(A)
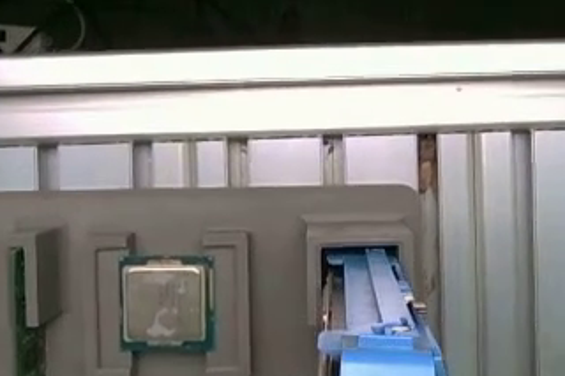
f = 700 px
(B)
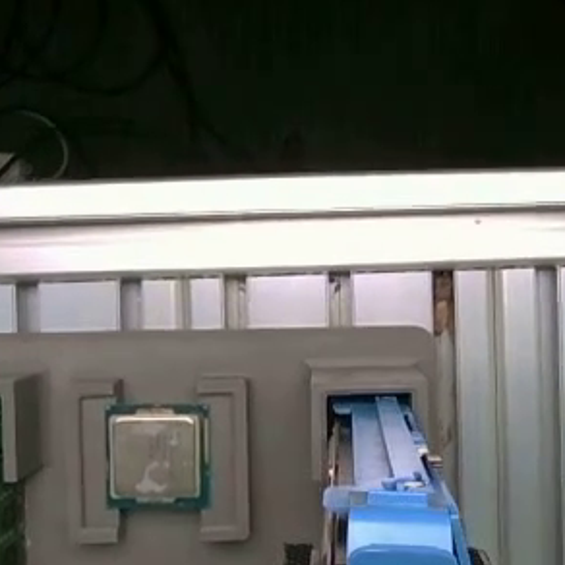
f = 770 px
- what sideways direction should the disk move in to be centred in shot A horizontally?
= left
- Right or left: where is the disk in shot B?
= right
